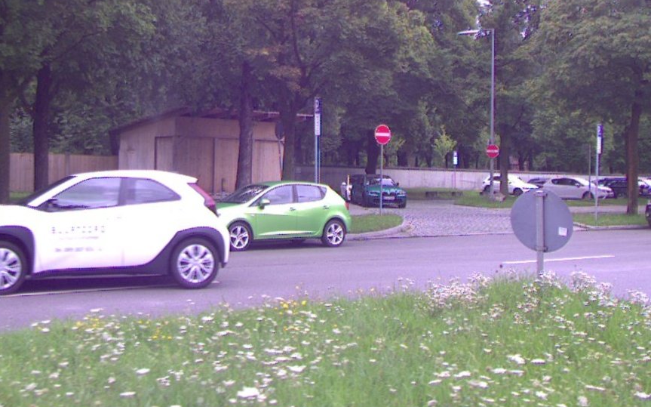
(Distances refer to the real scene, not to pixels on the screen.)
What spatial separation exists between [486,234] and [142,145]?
18942 mm

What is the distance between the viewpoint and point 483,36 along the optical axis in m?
41.1

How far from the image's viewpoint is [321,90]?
21.4m

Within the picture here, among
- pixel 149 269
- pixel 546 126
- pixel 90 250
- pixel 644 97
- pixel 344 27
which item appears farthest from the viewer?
pixel 546 126

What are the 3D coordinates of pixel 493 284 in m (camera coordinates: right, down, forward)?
(1.51, 0.70, 7.05)

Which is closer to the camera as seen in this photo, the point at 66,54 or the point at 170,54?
the point at 66,54

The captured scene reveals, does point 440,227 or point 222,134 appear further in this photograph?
point 222,134

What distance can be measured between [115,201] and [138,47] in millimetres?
12300

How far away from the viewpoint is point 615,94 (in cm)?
2910

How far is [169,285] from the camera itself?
9.36 metres

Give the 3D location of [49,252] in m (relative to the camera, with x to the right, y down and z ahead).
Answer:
(-3.42, 0.59, 8.91)

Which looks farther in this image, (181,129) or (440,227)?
(181,129)

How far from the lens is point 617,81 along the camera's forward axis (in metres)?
28.7

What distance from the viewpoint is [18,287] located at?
8.80 meters

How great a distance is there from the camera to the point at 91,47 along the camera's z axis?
19.6m

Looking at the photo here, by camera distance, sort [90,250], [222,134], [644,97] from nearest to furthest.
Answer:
[90,250] → [644,97] → [222,134]

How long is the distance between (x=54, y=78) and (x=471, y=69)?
26.2 m

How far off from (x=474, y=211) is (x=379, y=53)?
10.3 meters

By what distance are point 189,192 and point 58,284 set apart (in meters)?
2.45

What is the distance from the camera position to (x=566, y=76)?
31197 mm

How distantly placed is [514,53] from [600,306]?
33162mm

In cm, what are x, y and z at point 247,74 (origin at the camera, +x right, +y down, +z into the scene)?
(-297, -469, 2773)

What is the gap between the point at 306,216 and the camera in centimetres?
1641
